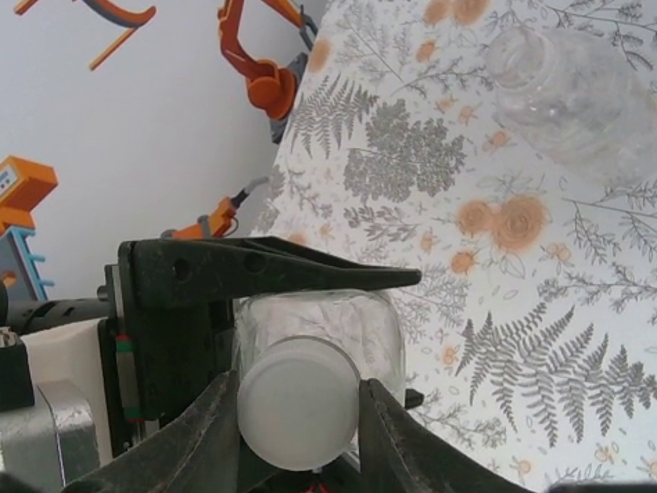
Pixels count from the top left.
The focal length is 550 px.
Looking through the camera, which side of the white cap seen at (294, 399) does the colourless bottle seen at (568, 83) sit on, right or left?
right
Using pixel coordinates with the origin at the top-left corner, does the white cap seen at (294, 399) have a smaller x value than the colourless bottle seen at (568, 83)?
yes
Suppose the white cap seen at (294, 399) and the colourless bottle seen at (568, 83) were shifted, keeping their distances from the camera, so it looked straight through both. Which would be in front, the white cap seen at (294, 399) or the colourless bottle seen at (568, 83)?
the white cap
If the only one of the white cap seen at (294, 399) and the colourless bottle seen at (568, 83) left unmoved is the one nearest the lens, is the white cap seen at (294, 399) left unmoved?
yes
